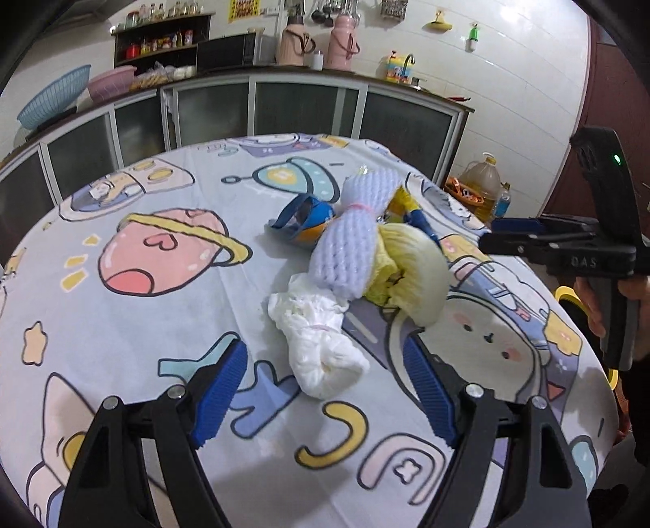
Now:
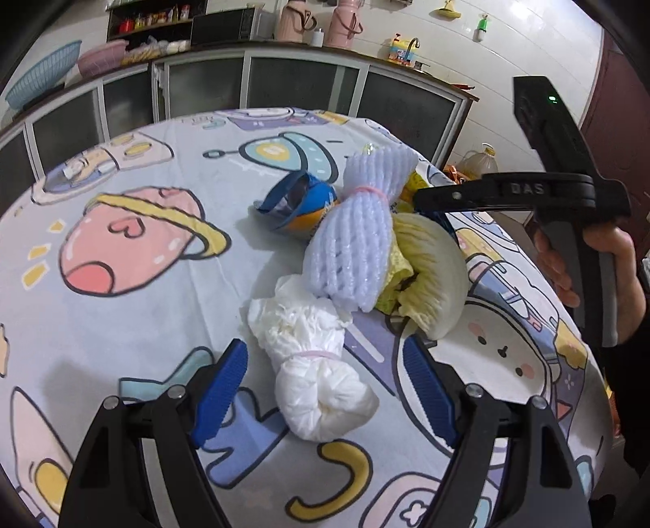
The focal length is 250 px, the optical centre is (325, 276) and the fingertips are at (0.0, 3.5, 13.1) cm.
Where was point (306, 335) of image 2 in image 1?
[312, 314]
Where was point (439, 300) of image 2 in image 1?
[420, 290]
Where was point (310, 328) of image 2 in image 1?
[315, 309]
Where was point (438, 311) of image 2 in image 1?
[419, 299]
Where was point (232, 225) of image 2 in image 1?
[252, 239]
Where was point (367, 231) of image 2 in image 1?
[356, 237]
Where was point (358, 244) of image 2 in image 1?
[349, 247]
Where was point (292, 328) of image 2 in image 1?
[301, 310]
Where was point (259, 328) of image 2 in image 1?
[276, 314]
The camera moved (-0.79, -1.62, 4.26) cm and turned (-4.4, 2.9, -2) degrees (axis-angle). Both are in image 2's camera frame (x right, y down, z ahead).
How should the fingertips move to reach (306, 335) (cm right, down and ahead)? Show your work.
Same point in image 1: (312, 314)
Lens distortion: small
Corrected for the turn = (312, 314) rotated by (4.4, -2.9, 2) degrees = (298, 294)
Disparity in y = 294 − 335 = -41 px
Pixels from centre = 294 − 276 = 18 px
Depth = (focal length × move down − pixels from centre × move ahead) / disparity = (250 × (-1.62) − 18 × 4.26) / (-41) = (-405 − 76.68) / (-41) = -481.68 / (-41) = 11.7 cm
Right of the camera = (x − centre x) × depth / focal length = (306 − 325) × 11.7 / 250 = -0.9 cm
Down from the camera = (y − centre y) × depth / focal length = (335 − 276) × 11.7 / 250 = 2.8 cm
Offset = (right, down, depth) − fingertips = (-0.9, 2.8, 11.7) − (0.0, 3.5, 13.1) = (-0.9, -0.7, -1.4) cm
Between the fingers? yes
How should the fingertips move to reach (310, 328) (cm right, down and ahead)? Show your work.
Same point in image 1: (315, 309)
Lens distortion: small
Corrected for the turn = (315, 309) rotated by (4.4, -2.9, 2) degrees = (302, 289)
Disparity in y = 289 − 328 = -39 px
Pixels from centre = 289 − 276 = 13 px
Depth = (focal length × move down − pixels from centre × move ahead) / disparity = (250 × (-1.62) − 13 × 4.26) / (-39) = (-405 − 55.38) / (-39) = -460.38 / (-39) = 11.8 cm
Right of the camera = (x − centre x) × depth / focal length = (310 − 325) × 11.8 / 250 = -0.7 cm
Down from the camera = (y − centre y) × depth / focal length = (328 − 276) × 11.8 / 250 = 2.5 cm
Offset = (right, down, depth) − fingertips = (-0.7, 2.5, 11.8) − (0.0, 3.5, 13.1) = (-0.7, -1.0, -1.3) cm
Between the fingers? maybe
